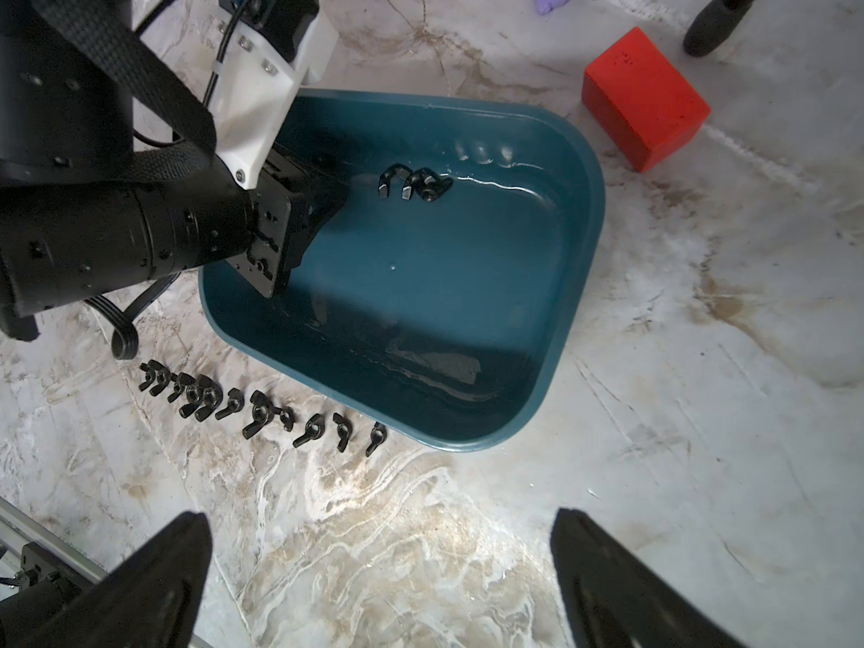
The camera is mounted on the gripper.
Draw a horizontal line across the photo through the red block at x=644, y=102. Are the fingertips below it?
yes

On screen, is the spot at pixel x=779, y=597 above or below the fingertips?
below

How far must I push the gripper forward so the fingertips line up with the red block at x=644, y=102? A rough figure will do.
15 cm

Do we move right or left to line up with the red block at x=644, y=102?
right

